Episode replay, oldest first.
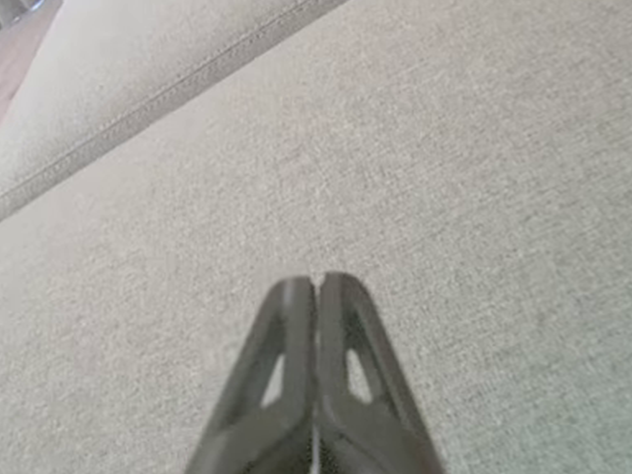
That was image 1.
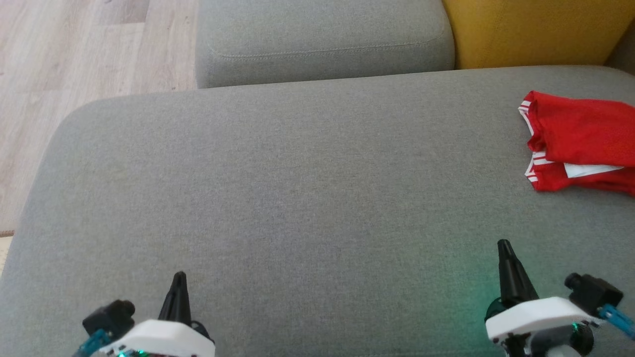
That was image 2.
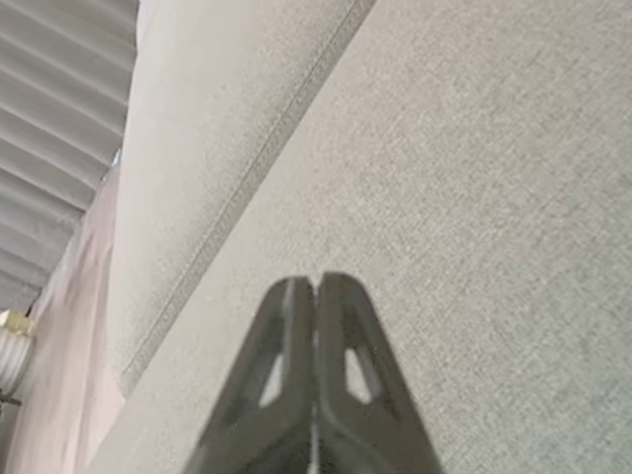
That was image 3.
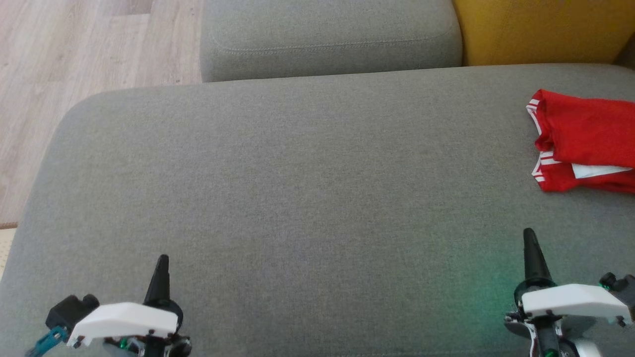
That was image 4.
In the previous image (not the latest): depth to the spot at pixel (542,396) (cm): 19.2
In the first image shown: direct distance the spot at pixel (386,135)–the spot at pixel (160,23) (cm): 47.3
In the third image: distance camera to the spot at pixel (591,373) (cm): 18.4
